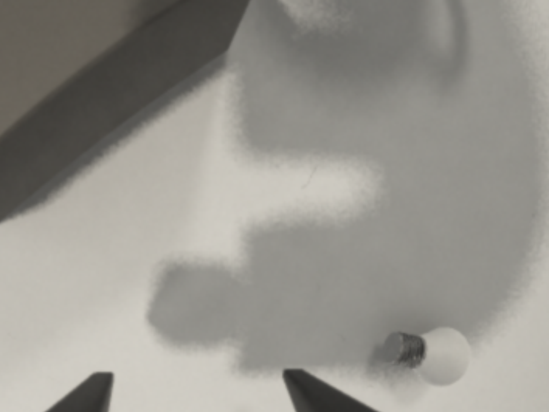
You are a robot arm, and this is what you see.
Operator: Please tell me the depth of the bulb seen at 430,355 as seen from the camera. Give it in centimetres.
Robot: roughly 15.4 cm
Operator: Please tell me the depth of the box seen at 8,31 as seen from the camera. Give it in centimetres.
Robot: roughly 5.7 cm
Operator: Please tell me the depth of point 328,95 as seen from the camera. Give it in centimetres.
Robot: roughly 15.2 cm
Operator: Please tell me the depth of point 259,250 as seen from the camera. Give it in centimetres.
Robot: roughly 15.3 cm
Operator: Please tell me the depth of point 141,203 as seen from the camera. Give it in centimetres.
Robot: roughly 14.1 cm
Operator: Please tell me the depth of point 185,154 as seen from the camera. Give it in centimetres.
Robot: roughly 14.3 cm
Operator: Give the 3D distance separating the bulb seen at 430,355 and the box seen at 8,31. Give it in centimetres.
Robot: roughly 17.5 cm
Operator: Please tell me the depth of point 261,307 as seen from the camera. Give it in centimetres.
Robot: roughly 15.6 cm
